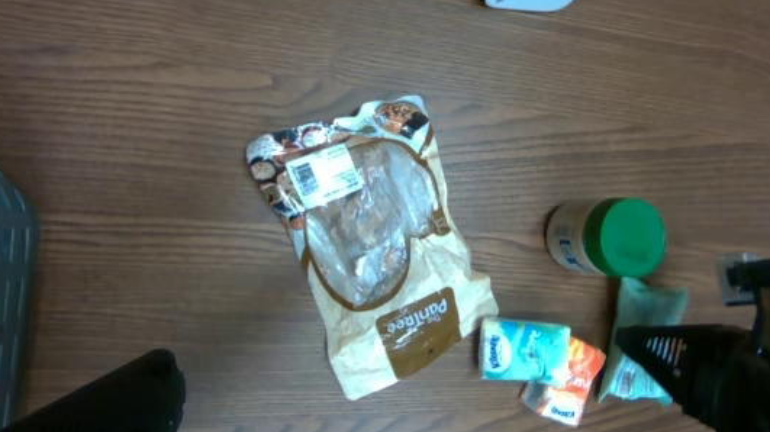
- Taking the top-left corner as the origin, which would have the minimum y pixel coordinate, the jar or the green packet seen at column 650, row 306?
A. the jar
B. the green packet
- A
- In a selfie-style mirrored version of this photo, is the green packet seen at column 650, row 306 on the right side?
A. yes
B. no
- B
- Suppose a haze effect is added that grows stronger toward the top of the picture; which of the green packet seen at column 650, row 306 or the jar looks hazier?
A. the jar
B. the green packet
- A
